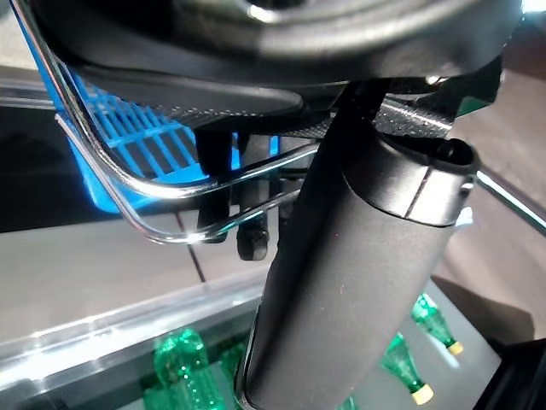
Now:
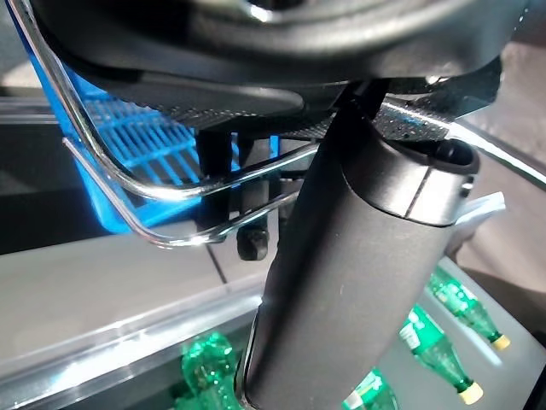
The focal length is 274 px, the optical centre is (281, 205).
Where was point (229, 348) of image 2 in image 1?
[201, 344]
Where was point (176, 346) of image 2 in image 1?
[148, 341]
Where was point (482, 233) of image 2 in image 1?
[452, 245]
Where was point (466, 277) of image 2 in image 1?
[433, 285]
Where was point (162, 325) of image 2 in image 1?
[136, 320]
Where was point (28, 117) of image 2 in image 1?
[8, 99]
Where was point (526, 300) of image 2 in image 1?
[485, 309]
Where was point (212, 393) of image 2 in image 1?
[181, 386]
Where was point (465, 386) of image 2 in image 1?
[417, 387]
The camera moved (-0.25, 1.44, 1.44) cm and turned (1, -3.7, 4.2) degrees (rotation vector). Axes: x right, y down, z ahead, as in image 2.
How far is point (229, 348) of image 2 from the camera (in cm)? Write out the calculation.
Match in image 1: (201, 344)
Lens distortion: small
Corrected for the turn = (201, 344) rotated by (-1, 3.7, -4.2) degrees = (230, 353)
Parallax in y = 353 − 348 = 5 px, too small to triangulate
Depth by eye ≈ 32.8 cm
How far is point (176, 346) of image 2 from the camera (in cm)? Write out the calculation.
Match in image 1: (148, 341)
Lens distortion: small
Corrected for the turn = (148, 341) rotated by (-1, 3.7, -4.2) degrees = (178, 352)
Parallax in y = 352 − 346 = 6 px, too small to triangulate
Depth by eye ≈ 30.1 cm
